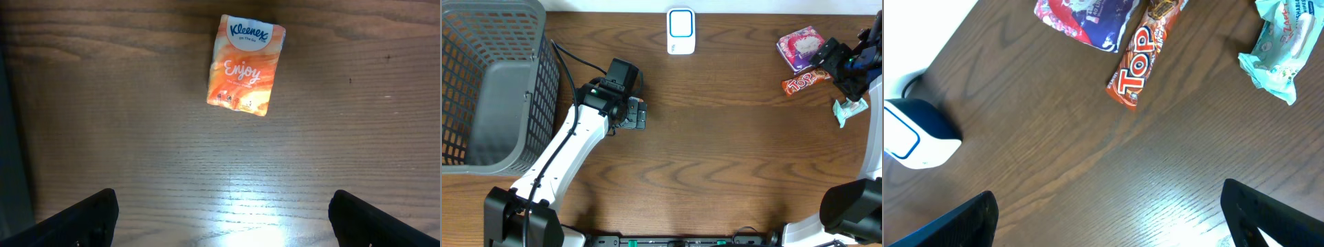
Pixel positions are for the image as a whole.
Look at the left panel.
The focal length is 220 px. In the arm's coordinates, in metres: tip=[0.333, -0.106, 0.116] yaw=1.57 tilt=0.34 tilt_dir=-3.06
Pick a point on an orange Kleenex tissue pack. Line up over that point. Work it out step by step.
Orange Kleenex tissue pack: pixel (245, 65)
Going straight down, the gripper lands at: (224, 143)
Error right in the image ~ 0.016 m
Error up in the image ~ 0.070 m
Image right, in the arm's axes = (cos(yaw), sin(yaw)) = (cos(1.57), sin(1.57)) = (0.001, 1.000)
Image up, in the arm's axes = (-sin(yaw), cos(yaw)) = (-1.000, 0.001)
Move = error right * image right + error up * image up = 0.016 * (0.001, 1.000) + 0.070 * (-1.000, 0.001) = (-0.070, 0.016) m
Goal = tip + move = (0.333, -0.106) + (-0.070, 0.016) = (0.263, -0.090) m
Distance to move = sqrt((-0.070)**2 + 0.016**2) = 0.072 m
Lined up before the move (within 0.02 m)? 0.072 >= 0.02, so no
